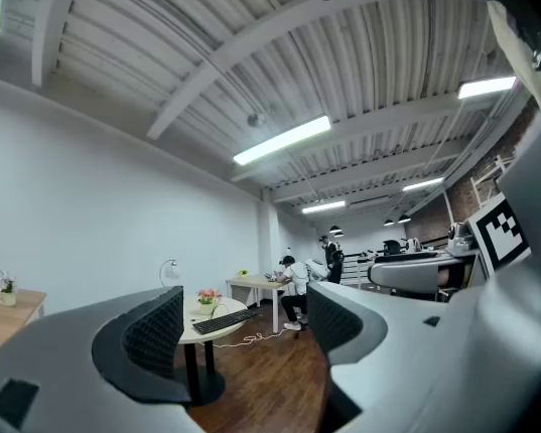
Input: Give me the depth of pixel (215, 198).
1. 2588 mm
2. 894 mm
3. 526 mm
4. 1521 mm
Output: 1. 2588 mm
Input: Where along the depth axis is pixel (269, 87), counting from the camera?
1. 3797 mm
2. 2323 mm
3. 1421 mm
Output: 3. 1421 mm
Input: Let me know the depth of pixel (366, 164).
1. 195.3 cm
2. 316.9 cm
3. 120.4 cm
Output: 2. 316.9 cm
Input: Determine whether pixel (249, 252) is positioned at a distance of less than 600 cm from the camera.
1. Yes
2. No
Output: 1. Yes
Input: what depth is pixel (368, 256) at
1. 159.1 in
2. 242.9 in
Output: 1. 159.1 in
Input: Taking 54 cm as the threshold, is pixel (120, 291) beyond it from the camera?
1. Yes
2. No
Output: 1. Yes
